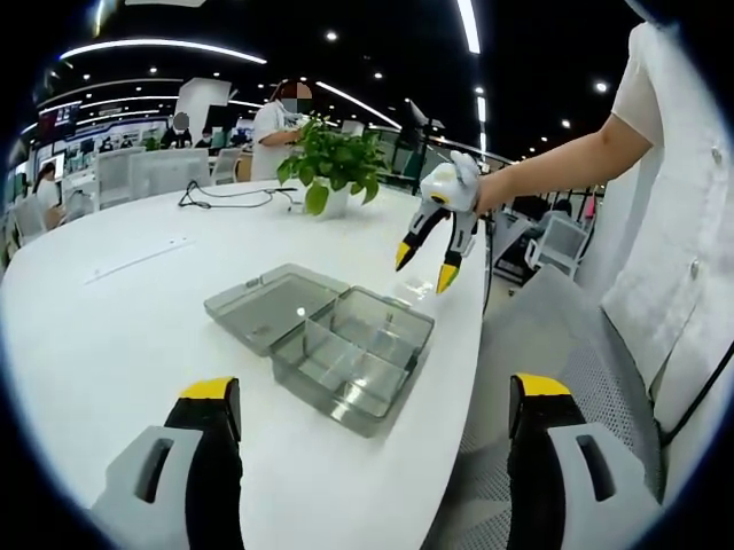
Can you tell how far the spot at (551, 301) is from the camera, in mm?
Close to 271 mm.

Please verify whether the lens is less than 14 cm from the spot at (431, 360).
No

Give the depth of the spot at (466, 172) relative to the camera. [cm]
27.5 cm from the camera.

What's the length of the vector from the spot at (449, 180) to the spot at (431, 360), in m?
My estimate is 0.236 m.

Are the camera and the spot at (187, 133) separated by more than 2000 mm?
Yes

